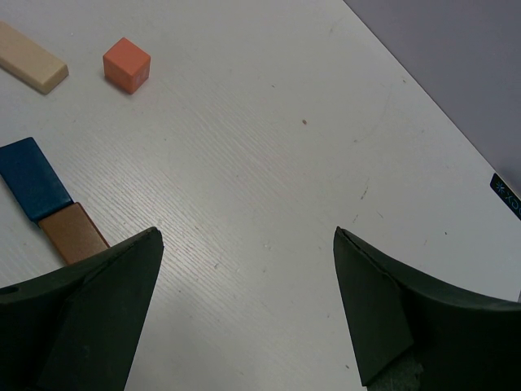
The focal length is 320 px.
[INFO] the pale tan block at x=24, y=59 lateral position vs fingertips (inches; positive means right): -7.5
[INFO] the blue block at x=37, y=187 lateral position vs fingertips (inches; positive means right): -6.2
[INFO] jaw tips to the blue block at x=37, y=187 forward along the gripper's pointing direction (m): 0.069
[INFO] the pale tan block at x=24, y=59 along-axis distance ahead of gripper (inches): 6.8
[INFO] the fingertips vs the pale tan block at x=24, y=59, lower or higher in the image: lower
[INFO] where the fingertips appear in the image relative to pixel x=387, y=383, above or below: above
